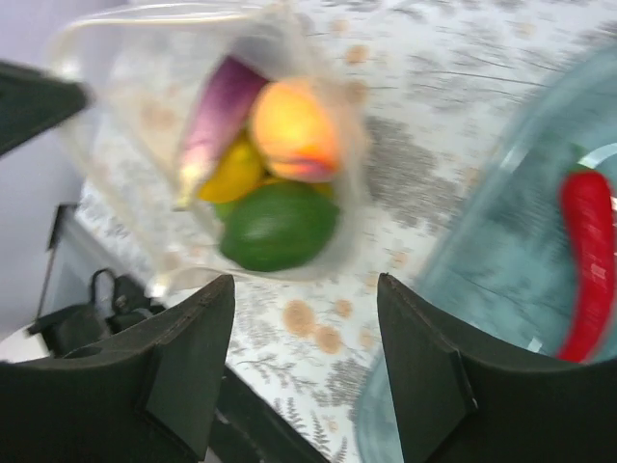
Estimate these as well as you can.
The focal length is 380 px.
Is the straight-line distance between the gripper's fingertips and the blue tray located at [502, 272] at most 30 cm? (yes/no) Yes.
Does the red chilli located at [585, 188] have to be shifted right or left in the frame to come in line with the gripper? left
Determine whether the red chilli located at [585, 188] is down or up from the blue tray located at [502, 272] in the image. up
